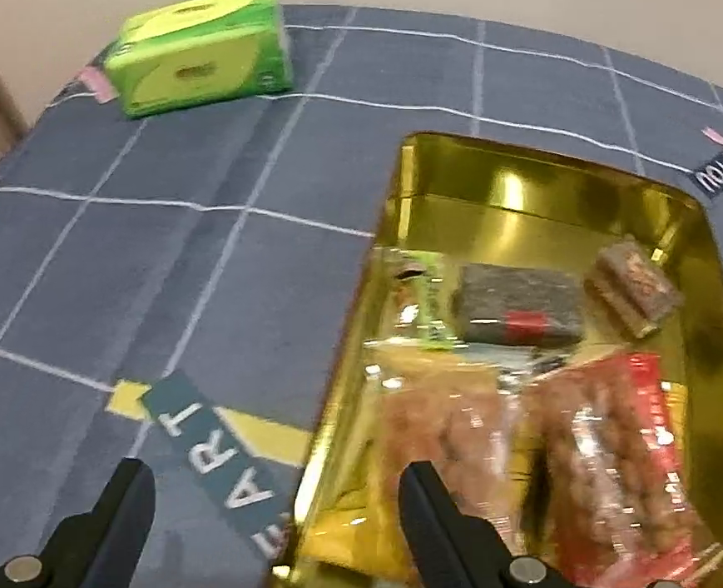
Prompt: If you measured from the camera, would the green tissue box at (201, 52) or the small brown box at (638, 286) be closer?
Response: The small brown box

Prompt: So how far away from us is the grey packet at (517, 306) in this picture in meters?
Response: Roughly 0.225 metres

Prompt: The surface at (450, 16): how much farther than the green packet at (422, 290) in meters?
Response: Roughly 0.213 metres

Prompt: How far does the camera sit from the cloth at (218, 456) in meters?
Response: Roughly 0.212 metres

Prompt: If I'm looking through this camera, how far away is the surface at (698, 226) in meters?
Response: Roughly 0.238 metres

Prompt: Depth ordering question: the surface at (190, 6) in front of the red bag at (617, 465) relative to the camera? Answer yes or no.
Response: No

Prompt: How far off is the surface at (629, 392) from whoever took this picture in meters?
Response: Roughly 0.173 metres

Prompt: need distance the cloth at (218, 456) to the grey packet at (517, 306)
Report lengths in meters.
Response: Roughly 0.150 metres

